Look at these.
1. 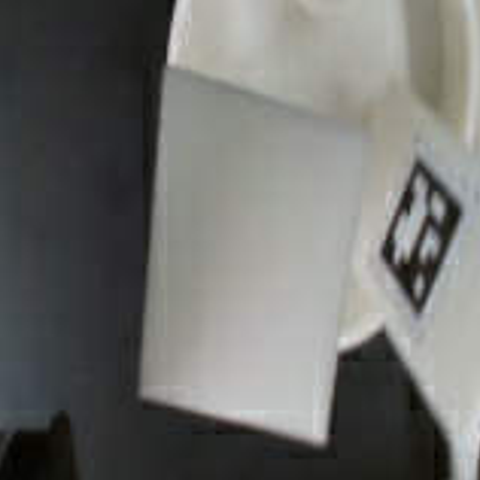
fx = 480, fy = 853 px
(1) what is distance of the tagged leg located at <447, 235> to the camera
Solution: Roughly 4.8 in.
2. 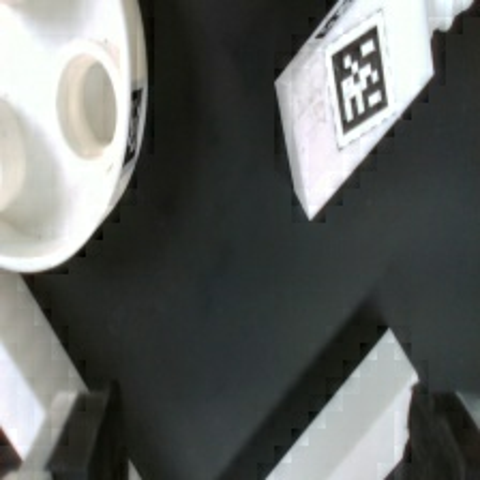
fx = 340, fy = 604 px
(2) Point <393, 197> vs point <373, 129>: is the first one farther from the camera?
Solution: Yes
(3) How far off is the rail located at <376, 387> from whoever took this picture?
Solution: The rail located at <376, 387> sits about 7.4 in away.
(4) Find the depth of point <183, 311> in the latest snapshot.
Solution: Roughly 7.7 in from the viewpoint.
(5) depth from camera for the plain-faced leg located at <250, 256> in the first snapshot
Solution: That's 3.3 in.
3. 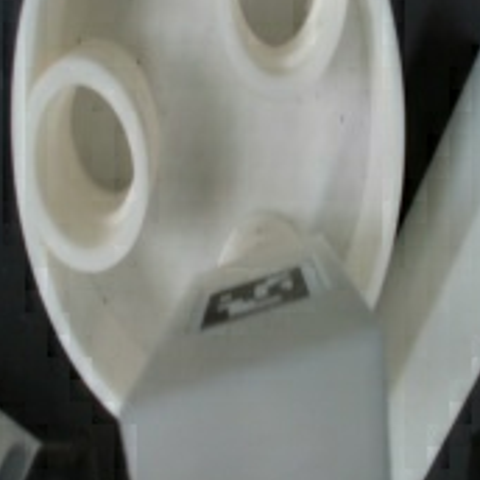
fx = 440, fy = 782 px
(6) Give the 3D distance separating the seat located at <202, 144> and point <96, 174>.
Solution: roughly 1.4 in
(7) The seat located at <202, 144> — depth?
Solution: I'd estimate 5.6 in.
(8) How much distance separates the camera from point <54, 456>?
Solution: 3.1 in, roughly.
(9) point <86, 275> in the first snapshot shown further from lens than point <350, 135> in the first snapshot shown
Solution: Yes
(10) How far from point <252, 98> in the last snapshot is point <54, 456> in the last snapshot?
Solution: It's about 3.3 in.
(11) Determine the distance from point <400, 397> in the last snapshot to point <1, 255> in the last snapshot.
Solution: Best guess: 5.3 in.
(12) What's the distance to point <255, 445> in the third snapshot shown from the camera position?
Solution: Somewhere near 2.4 in.
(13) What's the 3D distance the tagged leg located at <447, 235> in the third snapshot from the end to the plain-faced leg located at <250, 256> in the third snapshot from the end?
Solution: It's about 2.5 in.
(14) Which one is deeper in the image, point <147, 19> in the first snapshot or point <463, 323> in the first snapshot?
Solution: Point <147, 19> in the first snapshot, it's more distant.
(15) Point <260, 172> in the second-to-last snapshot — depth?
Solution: Around 7.3 in.
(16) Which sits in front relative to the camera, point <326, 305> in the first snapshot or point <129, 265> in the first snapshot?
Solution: Point <326, 305> in the first snapshot is in front.
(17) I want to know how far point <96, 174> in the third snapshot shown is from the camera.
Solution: Roughly 5.8 in.
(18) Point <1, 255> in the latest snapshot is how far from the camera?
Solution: That's 6.1 in.
